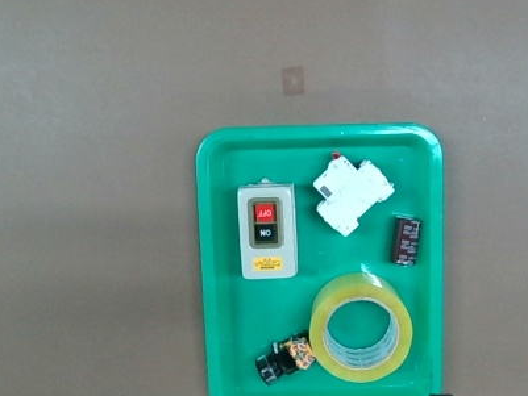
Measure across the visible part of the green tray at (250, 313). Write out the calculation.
True size: about 26.3 cm
Opposite edges: (202, 275), (441, 268)
Size in pixels = sqrt((441 - 202)^2 + (275 - 268)^2) = 239 px
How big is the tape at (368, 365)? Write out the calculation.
True size: about 11.8 cm
Opposite edges: (361, 272), (361, 382)
Size in pixels = 382 - 272 = 110 px
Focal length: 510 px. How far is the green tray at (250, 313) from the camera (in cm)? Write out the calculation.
Depth = focal length * true size / size in pixels = 510 * 26.3 / 239 = 56.1 cm
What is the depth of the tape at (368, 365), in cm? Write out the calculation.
Depth = focal length * true size / size in pixels = 510 * 11.8 / 110 = 54.7 cm
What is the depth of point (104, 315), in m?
0.592
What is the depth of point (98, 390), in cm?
60.4
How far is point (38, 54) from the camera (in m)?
0.553
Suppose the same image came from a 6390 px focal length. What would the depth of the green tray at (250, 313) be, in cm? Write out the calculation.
Depth = focal length * true size / size in pixels = 6390 * 26.3 / 239 = 703.2 cm
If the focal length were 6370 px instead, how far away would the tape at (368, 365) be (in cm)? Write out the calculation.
Depth = focal length * true size / size in pixels = 6370 * 11.8 / 110 = 683.3 cm
